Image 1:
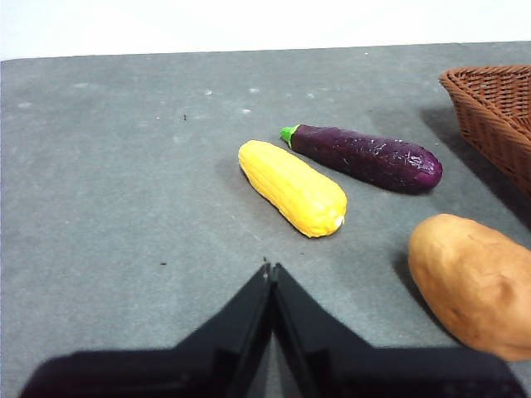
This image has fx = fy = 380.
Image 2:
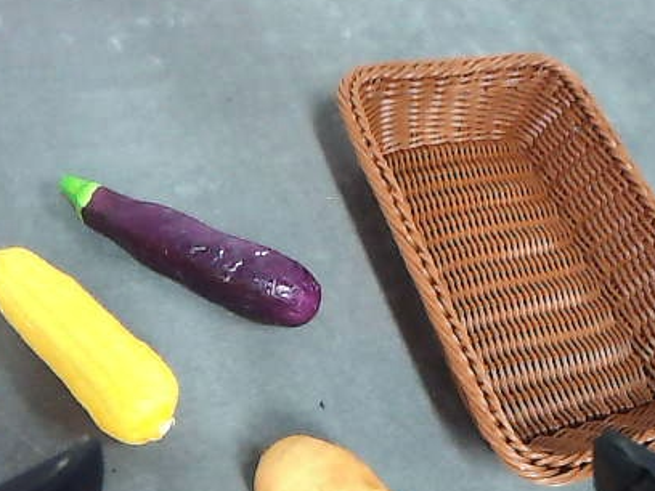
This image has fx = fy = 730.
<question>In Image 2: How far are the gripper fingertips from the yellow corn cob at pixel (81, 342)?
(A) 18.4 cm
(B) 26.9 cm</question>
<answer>(B) 26.9 cm</answer>
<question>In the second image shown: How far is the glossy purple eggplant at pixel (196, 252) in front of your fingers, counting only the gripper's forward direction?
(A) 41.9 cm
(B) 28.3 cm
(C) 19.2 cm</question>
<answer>(B) 28.3 cm</answer>
